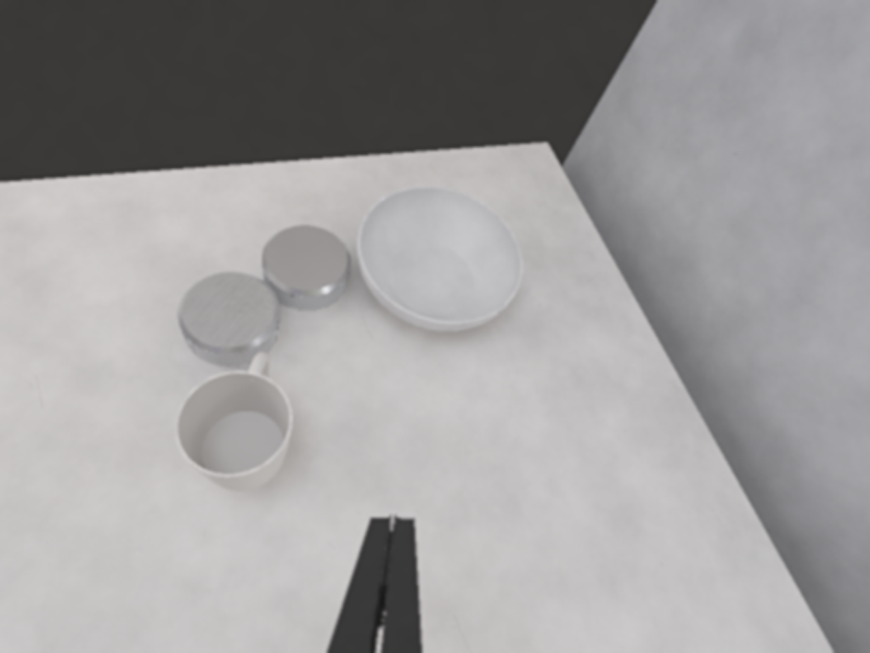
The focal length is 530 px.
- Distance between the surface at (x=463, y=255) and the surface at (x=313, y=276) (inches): 7 inches
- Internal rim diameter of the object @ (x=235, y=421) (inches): 3 inches
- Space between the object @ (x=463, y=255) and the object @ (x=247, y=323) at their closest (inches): 3 inches
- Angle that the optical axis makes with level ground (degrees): 58°
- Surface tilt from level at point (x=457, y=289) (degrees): 0°
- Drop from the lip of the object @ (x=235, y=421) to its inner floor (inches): 3 inches
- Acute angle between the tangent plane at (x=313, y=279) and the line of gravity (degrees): 90°
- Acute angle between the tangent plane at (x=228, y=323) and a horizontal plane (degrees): 0°
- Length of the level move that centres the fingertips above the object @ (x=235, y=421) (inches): 5 inches
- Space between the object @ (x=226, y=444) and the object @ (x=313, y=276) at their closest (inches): 3 inches
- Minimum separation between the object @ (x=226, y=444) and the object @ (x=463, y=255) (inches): 4 inches
